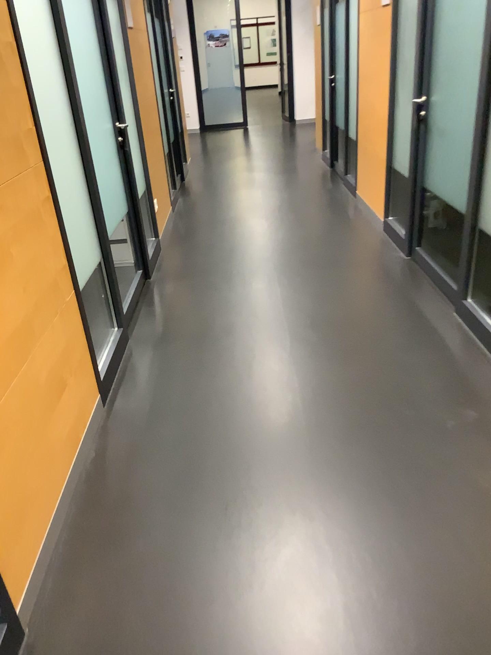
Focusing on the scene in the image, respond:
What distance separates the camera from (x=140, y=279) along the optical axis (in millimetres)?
3703

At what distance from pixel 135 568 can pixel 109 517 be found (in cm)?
24

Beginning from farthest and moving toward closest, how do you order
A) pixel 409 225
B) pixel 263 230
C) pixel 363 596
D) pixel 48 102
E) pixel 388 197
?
1. pixel 263 230
2. pixel 388 197
3. pixel 409 225
4. pixel 48 102
5. pixel 363 596

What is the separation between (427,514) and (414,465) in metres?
0.23

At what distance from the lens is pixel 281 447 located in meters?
2.09

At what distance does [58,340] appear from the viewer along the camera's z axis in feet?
6.29

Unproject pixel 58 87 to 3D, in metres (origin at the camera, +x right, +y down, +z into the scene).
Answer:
(-0.74, -0.94, 2.18)

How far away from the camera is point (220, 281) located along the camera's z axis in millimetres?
3662

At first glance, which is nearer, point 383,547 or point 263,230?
point 383,547

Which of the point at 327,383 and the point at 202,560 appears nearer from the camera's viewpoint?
the point at 202,560

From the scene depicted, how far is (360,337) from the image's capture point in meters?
2.80

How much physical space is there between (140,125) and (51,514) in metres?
3.04

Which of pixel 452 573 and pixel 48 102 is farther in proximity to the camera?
pixel 48 102

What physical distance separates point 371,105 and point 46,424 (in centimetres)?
353

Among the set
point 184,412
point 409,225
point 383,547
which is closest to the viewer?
point 383,547

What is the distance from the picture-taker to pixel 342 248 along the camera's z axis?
13.3 ft

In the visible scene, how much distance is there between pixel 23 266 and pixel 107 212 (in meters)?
1.73

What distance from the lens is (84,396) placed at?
7.15ft

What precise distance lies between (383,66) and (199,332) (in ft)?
8.10

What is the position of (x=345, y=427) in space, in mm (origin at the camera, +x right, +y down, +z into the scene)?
(403, 427, 2172)

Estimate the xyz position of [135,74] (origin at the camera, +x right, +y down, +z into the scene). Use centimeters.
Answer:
(-78, -176, 388)

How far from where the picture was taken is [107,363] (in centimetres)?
264

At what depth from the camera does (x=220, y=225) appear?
4.81 m
